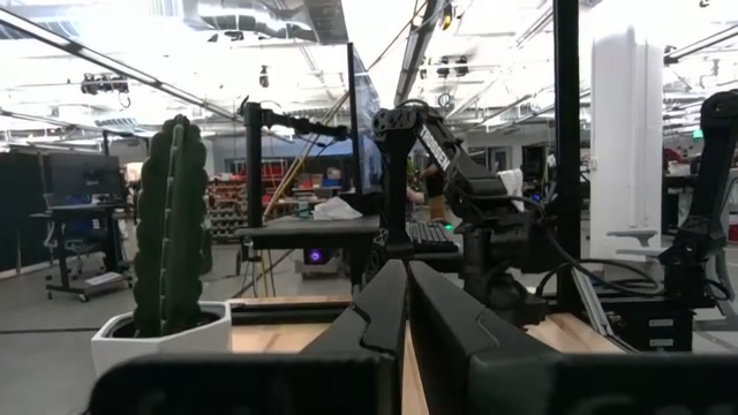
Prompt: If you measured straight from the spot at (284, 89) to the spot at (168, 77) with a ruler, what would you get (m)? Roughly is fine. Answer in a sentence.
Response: A straight line from the spot at (284, 89) to the spot at (168, 77) would be 1.4 m long.

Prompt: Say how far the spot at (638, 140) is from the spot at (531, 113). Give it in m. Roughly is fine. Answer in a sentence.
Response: Taking depth into account, the spot at (638, 140) and the spot at (531, 113) are 1.8 m apart.

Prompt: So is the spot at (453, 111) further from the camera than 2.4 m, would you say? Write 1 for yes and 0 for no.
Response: 1

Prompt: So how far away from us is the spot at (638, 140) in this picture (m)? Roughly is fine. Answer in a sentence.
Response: Along the camera's viewing axis, the spot at (638, 140) is 3.1 m out.

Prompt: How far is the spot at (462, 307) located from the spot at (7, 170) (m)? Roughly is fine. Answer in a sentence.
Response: Measured point to point, the spot at (462, 307) and the spot at (7, 170) are 5.1 m apart.

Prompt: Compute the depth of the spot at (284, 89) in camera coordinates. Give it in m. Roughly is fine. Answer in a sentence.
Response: In this image, the depth of the spot at (284, 89) is roughly 4.7 m.

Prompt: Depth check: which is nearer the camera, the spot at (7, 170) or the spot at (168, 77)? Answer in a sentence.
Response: Looking at the spot at (7, 170) and the spot at (168, 77), what sits nearer the lens is the spot at (7, 170).

